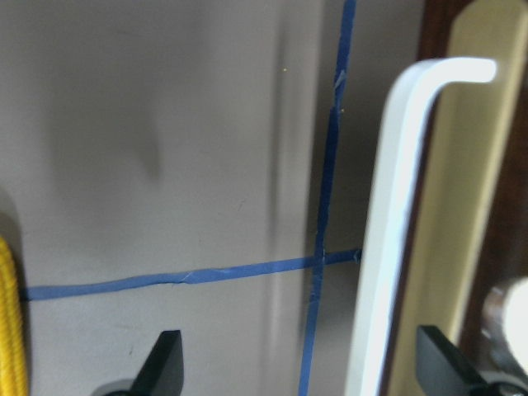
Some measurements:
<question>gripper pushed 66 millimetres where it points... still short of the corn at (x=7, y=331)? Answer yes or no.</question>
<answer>no</answer>
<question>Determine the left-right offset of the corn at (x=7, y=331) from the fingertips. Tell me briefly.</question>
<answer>148 millimetres left.</answer>
